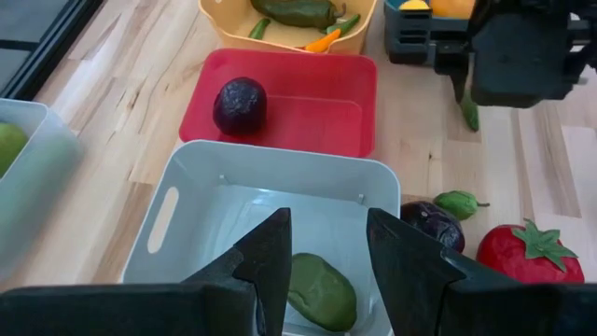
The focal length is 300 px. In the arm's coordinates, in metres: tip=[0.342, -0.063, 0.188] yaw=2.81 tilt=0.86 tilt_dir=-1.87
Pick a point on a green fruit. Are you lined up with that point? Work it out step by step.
Green fruit: at (322, 295)
Going straight down, the gripper lands at: (321, 285)
Error right in the image ≈ 0.000 m
Error up in the image ≈ -0.007 m
Image right, in the arm's axes = (cos(yaw), sin(yaw)) = (cos(2.81), sin(2.81)) = (-0.946, 0.326)
Image up, in the arm's axes = (-sin(yaw), cos(yaw)) = (-0.326, -0.946)
Move = error right * image right + error up * image up = 0.000 * (-0.946, 0.326) + (-0.007) * (-0.326, -0.946) = (0.002, 0.007) m
Target = tip + move = (0.342, -0.063) + (0.002, 0.007) = (0.344, -0.056) m
Distance to move = sqrt(0.002^2 + 0.007^2) = 0.007 m
Lined up (within 0.02 m)? 0.007 < 0.02, so yes
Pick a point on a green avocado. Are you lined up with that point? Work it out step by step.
Green avocado: at (13, 136)
Going straight down, the gripper lands at: (321, 285)
Error right in the image ≈ -0.346 m
Error up in the image ≈ 0.163 m
Image right, in the arm's axes = (cos(yaw), sin(yaw)) = (cos(2.81), sin(2.81)) = (-0.946, 0.326)
Image up, in the arm's axes = (-sin(yaw), cos(yaw)) = (-0.326, -0.946)
Move = error right * image right + error up * image up = -0.346 * (-0.946, 0.326) + 0.163 * (-0.326, -0.946) = (0.274, -0.267) m
Target = tip + move = (0.342, -0.063) + (0.274, -0.267) = (0.616, -0.330) m
Distance to move = sqrt(0.274^2 + (-0.267)^2) = 0.383 m
Lined up (within 0.02 m)? 0.383 >= 0.02, so no
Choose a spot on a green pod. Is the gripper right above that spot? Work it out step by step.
Green pod: at (299, 13)
Going straight down, the gripper lands at: (321, 285)
Error right in the image ≈ -0.019 m
Error up in the image ≈ 0.348 m
Image right, in the arm's axes = (cos(yaw), sin(yaw)) = (cos(2.81), sin(2.81)) = (-0.946, 0.326)
Image up, in the arm's axes = (-sin(yaw), cos(yaw)) = (-0.326, -0.946)
Move = error right * image right + error up * image up = -0.019 * (-0.946, 0.326) + 0.348 * (-0.326, -0.946) = (-0.095, -0.335) m
Target = tip + move = (0.342, -0.063) + (-0.095, -0.335) = (0.247, -0.398) m
Distance to move = sqrt((-0.095)^2 + (-0.335)^2) = 0.348 m
Lined up (within 0.02 m)? 0.348 >= 0.02, so no
